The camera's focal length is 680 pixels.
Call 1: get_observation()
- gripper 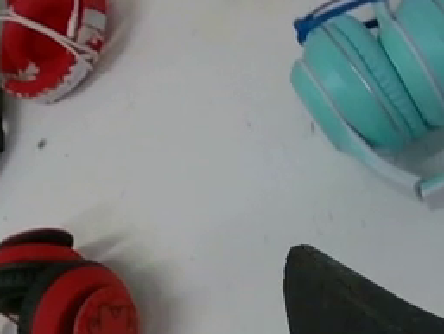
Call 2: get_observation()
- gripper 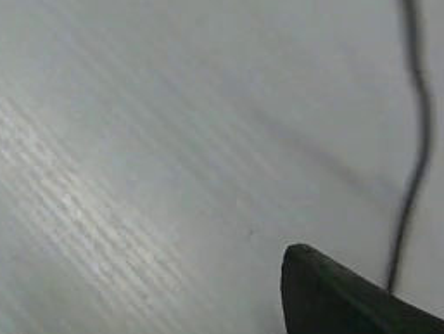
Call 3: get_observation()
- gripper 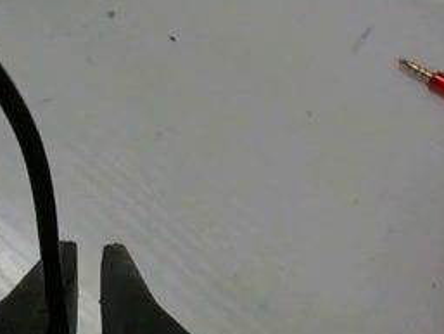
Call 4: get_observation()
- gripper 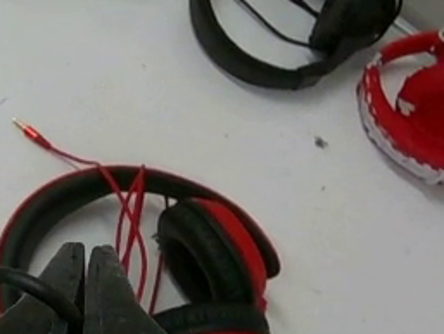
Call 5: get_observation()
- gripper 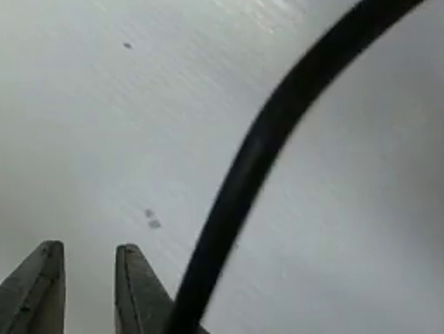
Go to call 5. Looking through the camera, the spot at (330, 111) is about 10.3 inches away.
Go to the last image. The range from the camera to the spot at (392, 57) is 10.1 inches.
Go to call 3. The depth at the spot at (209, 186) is 10.1 inches.
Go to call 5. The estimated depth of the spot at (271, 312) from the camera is 10.7 inches.
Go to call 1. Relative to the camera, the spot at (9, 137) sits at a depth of 26.2 inches.
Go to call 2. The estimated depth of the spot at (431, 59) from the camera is 8.7 inches.
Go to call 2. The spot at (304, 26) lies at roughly 8.7 inches from the camera.
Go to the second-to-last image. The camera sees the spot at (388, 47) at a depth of 24.0 inches.
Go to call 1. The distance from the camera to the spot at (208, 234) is 19.4 inches.
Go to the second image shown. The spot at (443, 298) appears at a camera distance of 7.8 inches.
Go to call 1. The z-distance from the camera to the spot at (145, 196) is 21.2 inches.
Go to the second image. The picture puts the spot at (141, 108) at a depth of 8.2 inches.
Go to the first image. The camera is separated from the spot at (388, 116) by 15.5 inches.
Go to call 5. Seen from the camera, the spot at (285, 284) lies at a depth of 10.6 inches.
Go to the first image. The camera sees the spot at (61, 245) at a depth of 19.7 inches.
